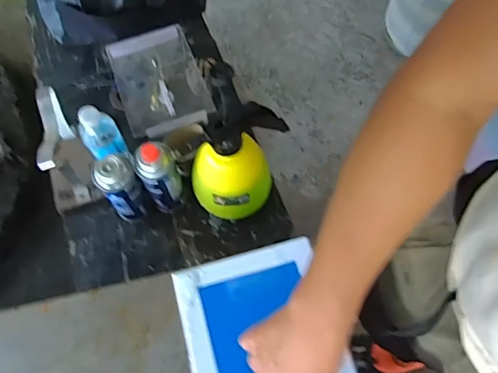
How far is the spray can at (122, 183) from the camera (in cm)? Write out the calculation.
Edge pixels: (106, 155), (133, 220)
Physical size ≈ 12.4 cm
Size in pixels = √((133 − 106)² + (220 − 155)²) = 70 px
Focal length ≈ 460 px
Depth = focal length × physical size / size in pixels = 460 × 12.4 / 70 = 81.5 cm
